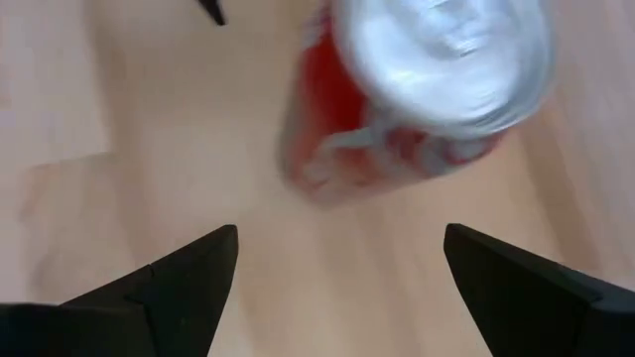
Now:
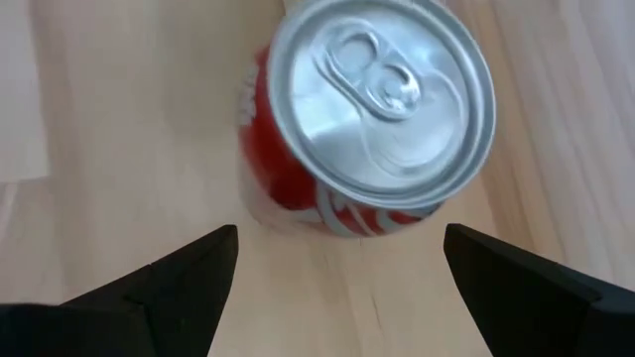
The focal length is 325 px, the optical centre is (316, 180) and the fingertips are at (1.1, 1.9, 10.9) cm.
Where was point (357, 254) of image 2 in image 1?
[401, 220]
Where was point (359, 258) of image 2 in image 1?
[403, 224]
